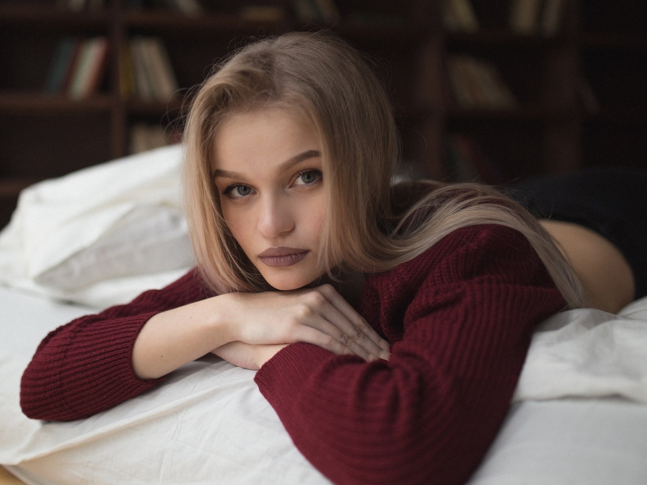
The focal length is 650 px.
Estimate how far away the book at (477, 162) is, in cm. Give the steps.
Opposite edges: (453, 134), (492, 184)
Actual span: about 30.8 cm
Apparent span = sqrt((492 - 453)^2 + (184 - 134)^2) = 63 px
Depth = focal length * actual span / apparent span = 650 * 30.8 / 63 = 317.8 cm
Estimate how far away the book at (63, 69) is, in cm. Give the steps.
Opposite edges: (70, 37), (52, 94)
Actual span: about 25.5 cm
Apparent span = sqrt((70 - 52)^2 + (94 - 37)^2) = 60 px
Depth = focal length * actual span / apparent span = 650 * 25.5 / 60 = 276.2 cm
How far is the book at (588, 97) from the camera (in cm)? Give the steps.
Opposite edges: (578, 76), (595, 115)
Actual span: about 21.2 cm
Apparent span = sqrt((595 - 578)^2 + (115 - 76)^2) = 43 px
Depth = focal length * actual span / apparent span = 650 * 21.2 / 43 = 320.5 cm
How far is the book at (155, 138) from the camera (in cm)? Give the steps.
Opposite edges: (129, 138), (180, 138)
Actual span: about 22.5 cm
Apparent span = 180 - 129 = 51 px
Depth = focal length * actual span / apparent span = 650 * 22.5 / 51 = 286.8 cm
